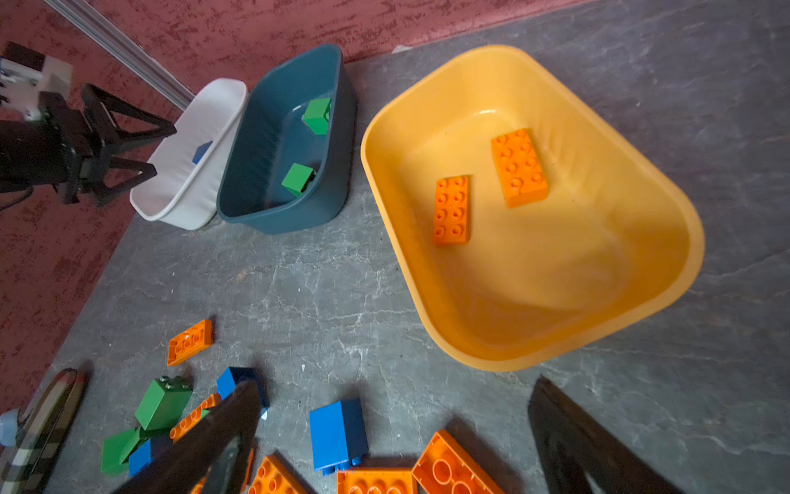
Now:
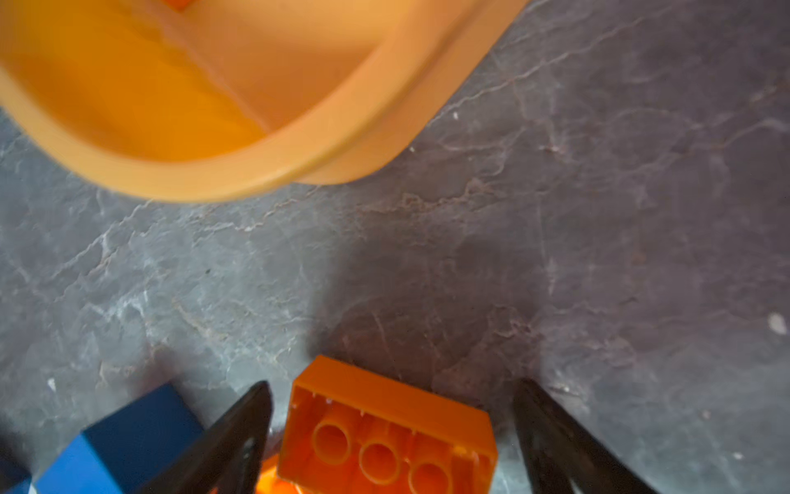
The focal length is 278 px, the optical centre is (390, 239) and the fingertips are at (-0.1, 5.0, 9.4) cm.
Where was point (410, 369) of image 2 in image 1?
[485, 462]
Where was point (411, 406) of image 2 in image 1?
[484, 477]
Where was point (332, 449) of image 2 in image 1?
[440, 475]
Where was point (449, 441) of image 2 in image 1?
out of view
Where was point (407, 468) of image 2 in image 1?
out of view
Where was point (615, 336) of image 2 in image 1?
out of view
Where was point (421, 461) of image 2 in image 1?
out of view
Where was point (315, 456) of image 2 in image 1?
[432, 474]
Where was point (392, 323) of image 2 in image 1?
[484, 433]
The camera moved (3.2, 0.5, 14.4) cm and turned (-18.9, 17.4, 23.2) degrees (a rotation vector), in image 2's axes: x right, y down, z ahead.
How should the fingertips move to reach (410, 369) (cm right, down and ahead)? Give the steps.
Match in image 1: (485, 462)
Lens distortion: small, but non-square pixels can throw off triangulation
Depth by eye ~ 10.4 cm
Right of the camera ~ 0.7 cm
Down from the camera ~ 4.6 cm
Offset = (right, down, depth) - fingertips = (0.7, 4.6, 10.4) - (-0.1, 5.0, 9.4) = (0.8, -0.4, 1.0) cm
Would the fingertips close on that exact spot? maybe
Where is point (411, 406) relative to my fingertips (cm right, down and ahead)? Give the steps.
Match in image 1: (484, 477)
Lens distortion: small, but non-square pixels can throw off triangulation
Depth by eye ~ 9.0 cm
Right of the camera ~ 0.7 cm
Down from the camera ~ 5.0 cm
Offset = (right, down, depth) - fingertips = (0.7, 5.0, 9.0) - (-0.1, 5.0, 9.4) = (0.8, 0.0, -0.4) cm
Would the fingertips close on that exact spot? yes
